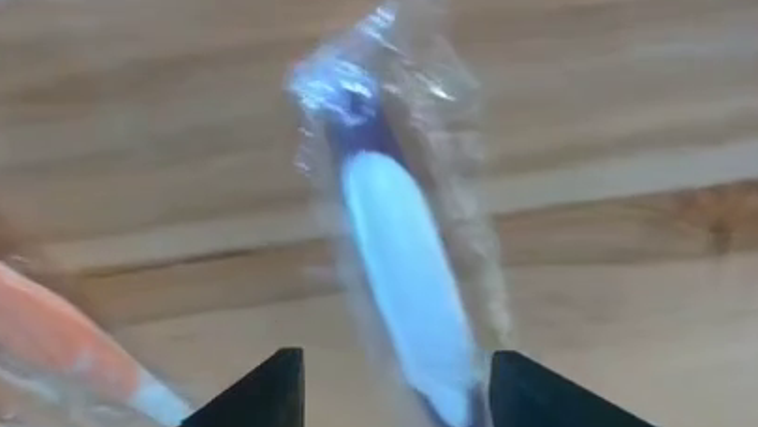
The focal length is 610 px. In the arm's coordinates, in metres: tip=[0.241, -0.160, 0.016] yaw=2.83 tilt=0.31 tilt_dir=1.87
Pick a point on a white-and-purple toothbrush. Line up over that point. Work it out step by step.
White-and-purple toothbrush: at (408, 287)
Where the gripper would land: (382, 343)
Offset right in the image ≈ 0.005 m
Offset up in the image ≈ 0.013 m
Image right, in the arm's axes = (cos(yaw), sin(yaw)) = (cos(2.83), sin(2.83)) = (-0.952, 0.307)
Image up, in the arm's axes = (-sin(yaw), cos(yaw)) = (-0.307, -0.952)
Move = offset right × image right + offset up × image up = 0.005 × (-0.952, 0.307) + 0.013 × (-0.307, -0.952) = (-0.009, -0.011) m
New position = tip + move = (0.241, -0.160) + (-0.009, -0.011) = (0.232, -0.171) m
Distance to move = √((-0.009)² + (-0.011)²) = 0.014 m
Lined up before moving (within 0.02 m)? 0.014 < 0.02, so yes
